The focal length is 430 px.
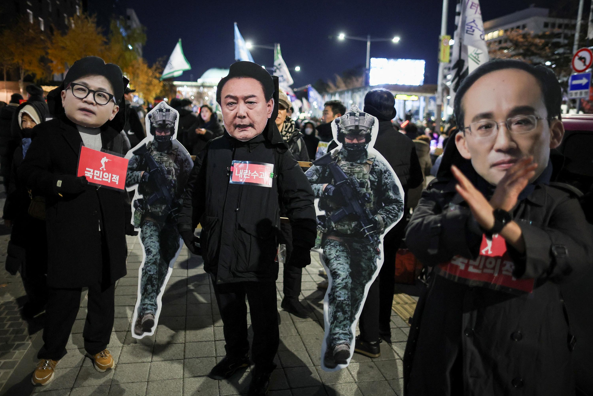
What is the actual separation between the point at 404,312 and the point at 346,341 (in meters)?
1.70

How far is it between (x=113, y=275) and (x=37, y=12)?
46.5m

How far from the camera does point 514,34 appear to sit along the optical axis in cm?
2135

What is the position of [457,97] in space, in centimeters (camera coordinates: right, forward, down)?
(67, 181, -42)

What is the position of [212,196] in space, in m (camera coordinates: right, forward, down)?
(-0.58, 3.00, -0.01)

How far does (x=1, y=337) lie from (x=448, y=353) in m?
3.93

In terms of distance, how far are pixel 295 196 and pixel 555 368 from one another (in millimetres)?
1811

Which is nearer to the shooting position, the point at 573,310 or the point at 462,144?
the point at 462,144

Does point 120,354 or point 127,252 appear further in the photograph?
point 127,252

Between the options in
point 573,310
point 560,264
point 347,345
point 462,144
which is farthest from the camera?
point 347,345

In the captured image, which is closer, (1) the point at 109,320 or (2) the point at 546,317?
(2) the point at 546,317

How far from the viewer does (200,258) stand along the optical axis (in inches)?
252

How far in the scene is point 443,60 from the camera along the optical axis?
14.6 metres

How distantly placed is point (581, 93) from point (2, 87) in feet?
125

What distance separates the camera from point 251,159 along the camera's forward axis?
300 cm

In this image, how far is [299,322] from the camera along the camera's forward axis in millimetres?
4378

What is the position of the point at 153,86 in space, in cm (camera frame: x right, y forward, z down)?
(-1628, 4923, -1270)

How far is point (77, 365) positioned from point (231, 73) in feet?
8.50

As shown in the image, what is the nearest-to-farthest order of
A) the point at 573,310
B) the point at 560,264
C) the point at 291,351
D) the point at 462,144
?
the point at 560,264 < the point at 462,144 < the point at 573,310 < the point at 291,351

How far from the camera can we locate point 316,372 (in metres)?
3.48

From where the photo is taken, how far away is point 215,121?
7.27 meters

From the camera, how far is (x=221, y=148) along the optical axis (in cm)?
311

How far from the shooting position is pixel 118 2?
79.6 m
